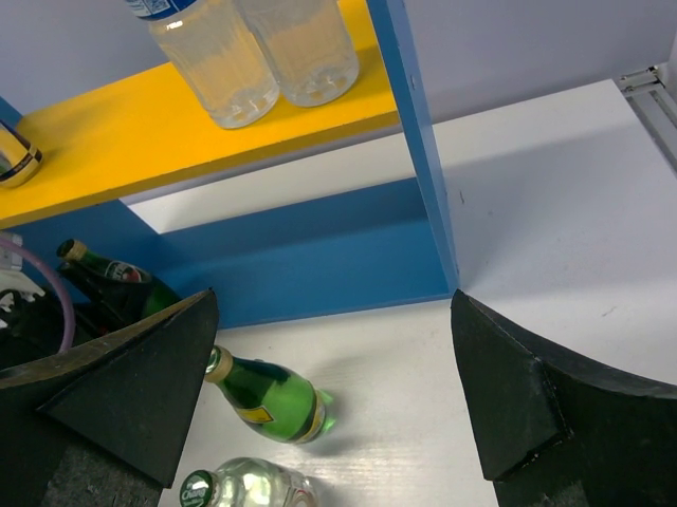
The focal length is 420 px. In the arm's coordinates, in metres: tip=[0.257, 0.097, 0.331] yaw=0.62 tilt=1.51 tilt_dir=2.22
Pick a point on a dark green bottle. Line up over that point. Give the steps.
Dark green bottle: pixel (280, 406)
Where the gripper would land: (462, 457)
Offset right in the picture ≈ -0.145 m
Offset up in the picture ≈ 0.035 m
Picture right, in the arm's axes = (cos(yaw), sin(yaw)) = (cos(0.62), sin(0.62)) = (0.814, 0.581)
Picture up, in the arm's axes = (-sin(yaw), cos(yaw)) = (-0.581, 0.814)
Move = offset right × picture right + offset up × picture up = -0.145 × (0.814, 0.581) + 0.035 × (-0.581, 0.814) = (-0.138, -0.056) m
Goal = tip + move = (0.257, 0.097) + (-0.138, -0.056) = (0.119, 0.041) m
Length of the move = √((-0.138)² + (-0.056)²) = 0.149 m
Lined up already (within 0.02 m)? 0.149 ≥ 0.02, so no
